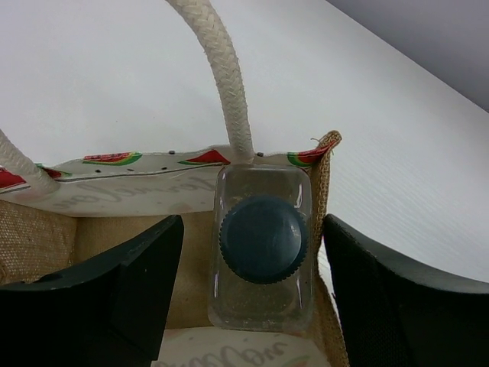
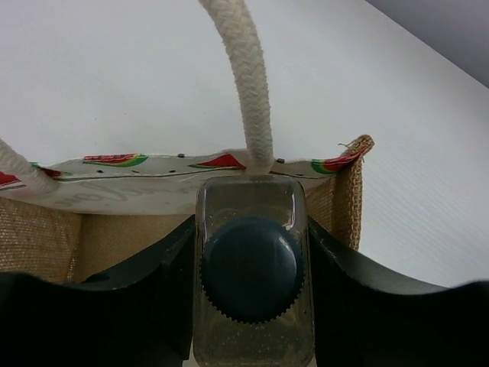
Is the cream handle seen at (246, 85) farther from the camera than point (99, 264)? no
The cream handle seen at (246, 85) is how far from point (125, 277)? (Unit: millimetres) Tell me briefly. Estimated: 64 mm.
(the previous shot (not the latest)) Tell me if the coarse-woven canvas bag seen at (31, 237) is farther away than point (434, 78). no
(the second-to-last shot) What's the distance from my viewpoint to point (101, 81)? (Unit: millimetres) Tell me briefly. About 338 mm.
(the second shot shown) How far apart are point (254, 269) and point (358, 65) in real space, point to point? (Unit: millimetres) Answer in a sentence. The distance is about 305 mm.
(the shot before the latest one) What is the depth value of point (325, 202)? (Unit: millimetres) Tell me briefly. About 149 mm.
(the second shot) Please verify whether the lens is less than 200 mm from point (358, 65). no
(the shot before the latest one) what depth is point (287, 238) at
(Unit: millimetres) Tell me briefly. 111 mm or so.
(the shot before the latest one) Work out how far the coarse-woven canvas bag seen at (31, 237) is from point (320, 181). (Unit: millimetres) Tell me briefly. ~190 mm
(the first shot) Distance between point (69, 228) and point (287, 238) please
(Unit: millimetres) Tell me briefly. Estimated: 228 mm.
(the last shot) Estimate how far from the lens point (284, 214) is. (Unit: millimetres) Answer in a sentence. Its depth is about 122 mm.
